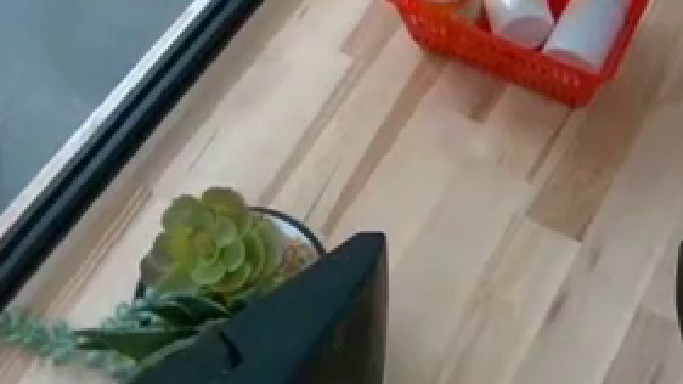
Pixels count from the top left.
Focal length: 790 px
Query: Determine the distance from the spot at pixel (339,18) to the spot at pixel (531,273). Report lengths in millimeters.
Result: 226mm.
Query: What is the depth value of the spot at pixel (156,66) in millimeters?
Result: 531mm.
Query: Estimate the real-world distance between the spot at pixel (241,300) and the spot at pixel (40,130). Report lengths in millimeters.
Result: 1330mm.
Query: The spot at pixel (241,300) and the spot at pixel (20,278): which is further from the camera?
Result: The spot at pixel (20,278).
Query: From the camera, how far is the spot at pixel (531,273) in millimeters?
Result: 450mm.
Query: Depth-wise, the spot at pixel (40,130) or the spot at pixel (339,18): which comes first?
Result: The spot at pixel (339,18).
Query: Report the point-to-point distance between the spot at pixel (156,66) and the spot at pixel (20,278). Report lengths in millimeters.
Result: 151mm.
